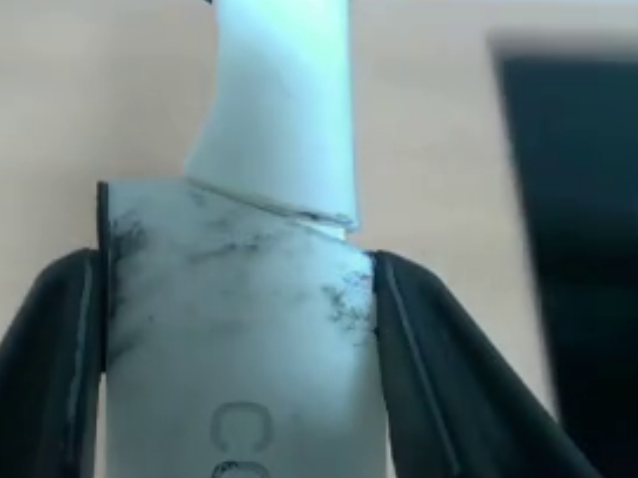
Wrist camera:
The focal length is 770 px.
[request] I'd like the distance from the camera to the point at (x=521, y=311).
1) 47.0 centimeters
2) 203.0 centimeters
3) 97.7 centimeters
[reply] 1
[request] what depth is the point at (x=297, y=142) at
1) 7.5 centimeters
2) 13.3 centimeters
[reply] 2
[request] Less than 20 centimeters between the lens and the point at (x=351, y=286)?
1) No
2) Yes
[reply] 2
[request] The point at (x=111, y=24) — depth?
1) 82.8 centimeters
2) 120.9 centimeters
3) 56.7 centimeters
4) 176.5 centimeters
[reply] 3
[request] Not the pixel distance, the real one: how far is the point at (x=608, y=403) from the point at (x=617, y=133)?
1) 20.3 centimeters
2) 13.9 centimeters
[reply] 1
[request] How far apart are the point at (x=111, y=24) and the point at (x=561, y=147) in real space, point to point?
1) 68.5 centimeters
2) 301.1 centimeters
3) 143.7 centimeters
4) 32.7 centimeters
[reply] 4
